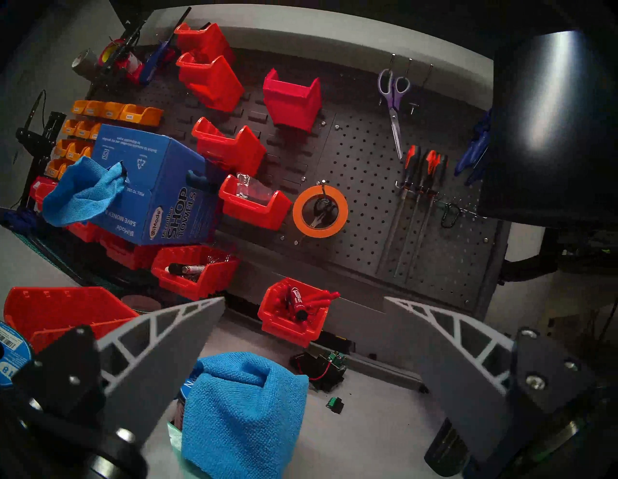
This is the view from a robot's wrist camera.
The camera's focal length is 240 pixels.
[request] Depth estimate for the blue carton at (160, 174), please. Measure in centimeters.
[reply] 35.1cm
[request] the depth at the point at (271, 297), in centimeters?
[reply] 38.6cm
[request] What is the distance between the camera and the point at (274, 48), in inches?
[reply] 28.8in
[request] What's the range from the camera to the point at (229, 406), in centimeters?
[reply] 16.1cm
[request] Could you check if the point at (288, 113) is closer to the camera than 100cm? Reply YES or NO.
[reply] YES
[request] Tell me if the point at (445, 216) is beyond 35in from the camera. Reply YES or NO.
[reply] NO
